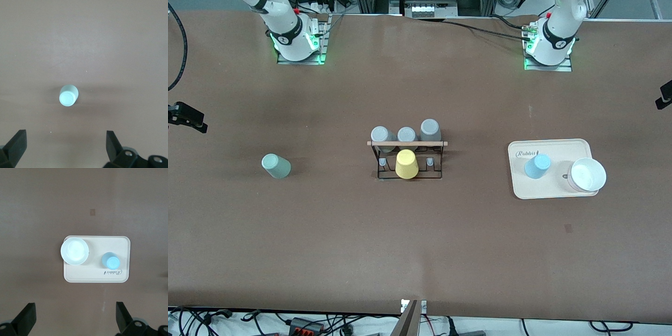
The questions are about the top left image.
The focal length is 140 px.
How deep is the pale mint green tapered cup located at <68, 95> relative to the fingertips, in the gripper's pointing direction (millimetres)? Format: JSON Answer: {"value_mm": 302}
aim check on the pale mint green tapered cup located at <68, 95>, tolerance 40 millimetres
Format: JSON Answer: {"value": true}
